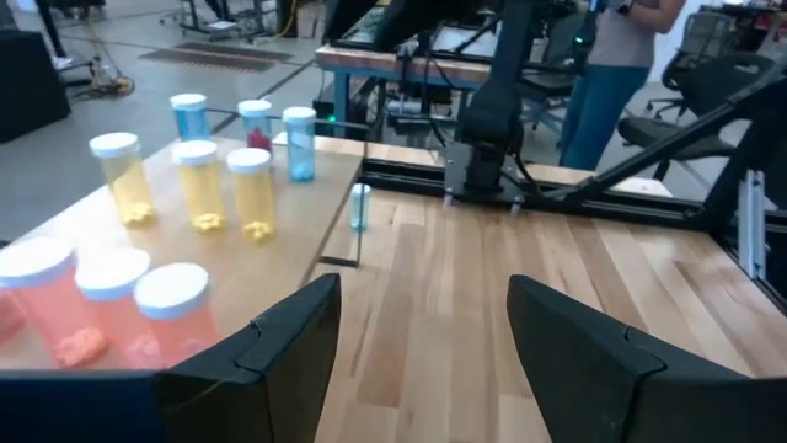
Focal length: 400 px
(1) in camera coordinates (x right, y down, z forward), what is the position of the yellow medicine bottle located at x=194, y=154? use centimeters.
Solution: -13.1, -4.6, 25.7
